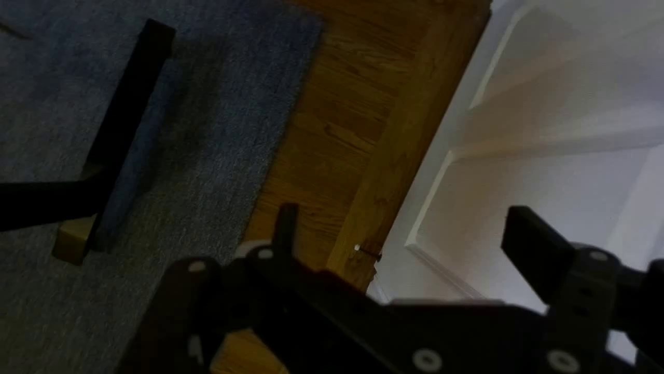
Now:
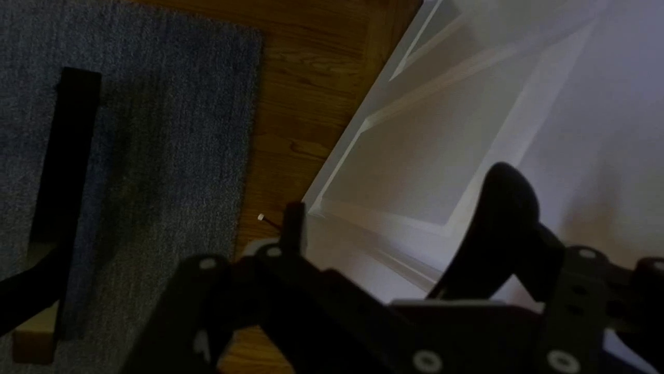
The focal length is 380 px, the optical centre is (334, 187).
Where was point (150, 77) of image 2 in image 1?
[216, 41]
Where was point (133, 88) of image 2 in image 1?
[199, 48]
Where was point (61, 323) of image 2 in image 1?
[95, 234]
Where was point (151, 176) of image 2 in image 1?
[196, 128]
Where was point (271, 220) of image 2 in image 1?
[290, 193]
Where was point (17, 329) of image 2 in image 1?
[61, 229]
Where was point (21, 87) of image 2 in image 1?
[112, 31]
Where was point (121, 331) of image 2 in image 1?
[141, 256]
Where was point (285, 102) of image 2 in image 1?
[329, 86]
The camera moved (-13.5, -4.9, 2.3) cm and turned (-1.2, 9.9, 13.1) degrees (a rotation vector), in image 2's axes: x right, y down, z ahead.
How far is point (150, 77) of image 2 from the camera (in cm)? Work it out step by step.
Match in image 1: (216, 41)
Lens distortion: small
Corrected for the turn = (216, 41) rotated by (1.2, -9.9, -13.1) degrees = (103, 61)
Parallax in x = 103 − 150 = -47 px
Pixels from centre = 103 − 334 = -231 px
Depth = (focal length × move right − pixels from centre × move ahead) ÷ parallax = (380 × (-13.5) − (-231) × 2.3) ÷ (-47) = (-5130 − (-531.3)) ÷ (-47) = -4598.7 ÷ (-47) = 97.8 cm
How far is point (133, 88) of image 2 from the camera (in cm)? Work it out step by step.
Match in image 1: (199, 48)
Lens distortion: small
Corrected for the turn = (199, 48) rotated by (1.2, -9.9, -13.1) degrees = (86, 72)
Parallax in x = 86 − 133 = -47 px
Pixels from centre = 86 − 334 = -248 px
Depth = (focal length × move right − pixels from centre × move ahead) ÷ parallax = (380 × (-13.5) − (-248) × 2.3) ÷ (-47) = (-5130 − (-570.4)) ÷ (-47) = -4559.6 ÷ (-47) = 97.0 cm
